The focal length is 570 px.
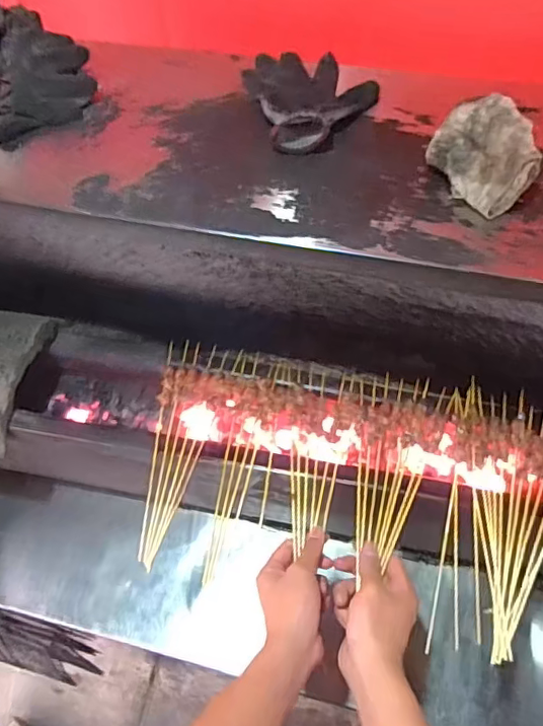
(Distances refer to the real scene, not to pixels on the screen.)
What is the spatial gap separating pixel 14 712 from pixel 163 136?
138.8cm

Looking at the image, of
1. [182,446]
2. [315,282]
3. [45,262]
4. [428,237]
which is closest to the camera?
[428,237]

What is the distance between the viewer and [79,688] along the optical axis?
1.347 metres

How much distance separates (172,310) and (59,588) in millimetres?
461

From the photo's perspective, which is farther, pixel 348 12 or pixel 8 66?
pixel 348 12

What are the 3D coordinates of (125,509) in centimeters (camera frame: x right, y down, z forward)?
(-22.8, 22.8, 87.7)

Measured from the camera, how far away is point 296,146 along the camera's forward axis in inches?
26.43

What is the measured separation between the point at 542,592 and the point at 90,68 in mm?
927

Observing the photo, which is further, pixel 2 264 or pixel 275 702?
pixel 2 264

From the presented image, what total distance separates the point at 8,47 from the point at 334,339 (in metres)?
0.590

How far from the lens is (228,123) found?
0.728 metres

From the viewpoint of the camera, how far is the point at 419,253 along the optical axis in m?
0.594

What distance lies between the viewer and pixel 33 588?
81.3cm

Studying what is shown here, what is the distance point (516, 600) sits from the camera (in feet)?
1.909

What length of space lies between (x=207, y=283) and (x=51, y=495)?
420 mm

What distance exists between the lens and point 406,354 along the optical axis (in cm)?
86.9

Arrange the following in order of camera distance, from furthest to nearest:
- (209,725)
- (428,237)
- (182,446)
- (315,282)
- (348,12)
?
(348,12)
(315,282)
(182,446)
(428,237)
(209,725)

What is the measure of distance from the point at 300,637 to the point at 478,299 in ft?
1.568

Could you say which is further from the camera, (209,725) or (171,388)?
(171,388)

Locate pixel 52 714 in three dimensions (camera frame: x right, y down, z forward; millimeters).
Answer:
(-526, 843, 1344)

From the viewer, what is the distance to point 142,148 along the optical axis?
2.322ft

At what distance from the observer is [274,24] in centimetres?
111.2

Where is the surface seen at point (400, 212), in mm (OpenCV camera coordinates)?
(142, -165, 624)
